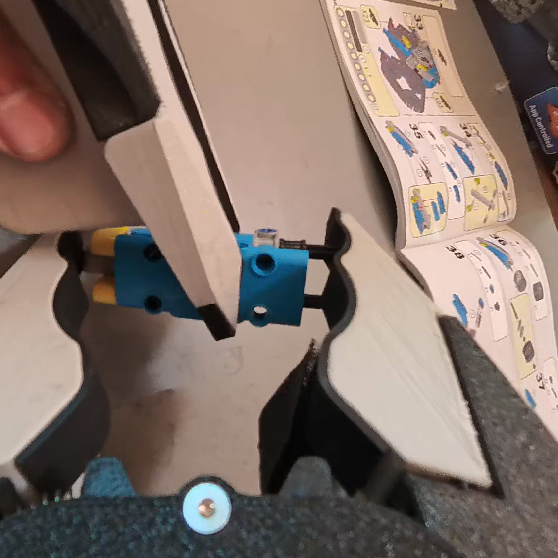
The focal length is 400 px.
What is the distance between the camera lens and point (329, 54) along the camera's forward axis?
0.861ft

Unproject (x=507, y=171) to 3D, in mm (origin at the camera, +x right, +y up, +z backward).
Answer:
(165, 83, -327)

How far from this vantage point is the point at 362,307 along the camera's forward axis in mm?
95

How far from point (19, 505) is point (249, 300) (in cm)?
7.2

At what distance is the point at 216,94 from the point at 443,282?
0.573 feet

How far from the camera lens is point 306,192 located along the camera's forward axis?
231mm

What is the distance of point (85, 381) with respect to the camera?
69 mm

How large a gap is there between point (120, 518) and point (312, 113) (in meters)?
0.239

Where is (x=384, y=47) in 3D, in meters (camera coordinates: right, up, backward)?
(0.073, 0.168, -0.293)

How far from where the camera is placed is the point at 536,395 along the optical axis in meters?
0.316

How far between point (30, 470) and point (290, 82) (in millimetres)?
238

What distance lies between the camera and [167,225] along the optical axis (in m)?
0.087

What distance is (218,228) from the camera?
97 millimetres

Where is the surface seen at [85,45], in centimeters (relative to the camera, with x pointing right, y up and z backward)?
(-3.6, 4.3, -6.6)

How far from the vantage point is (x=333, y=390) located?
2.97 inches

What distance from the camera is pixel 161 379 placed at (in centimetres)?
16.6
